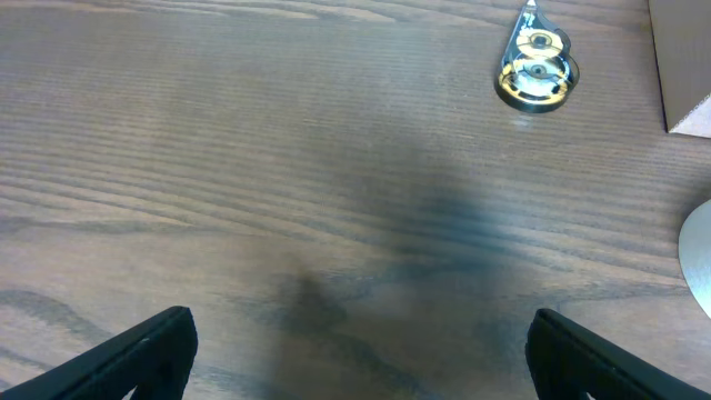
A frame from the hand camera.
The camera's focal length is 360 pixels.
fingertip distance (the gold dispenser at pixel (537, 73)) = 202mm.
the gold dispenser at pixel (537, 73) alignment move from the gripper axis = Right: 111mm, up: 45mm.
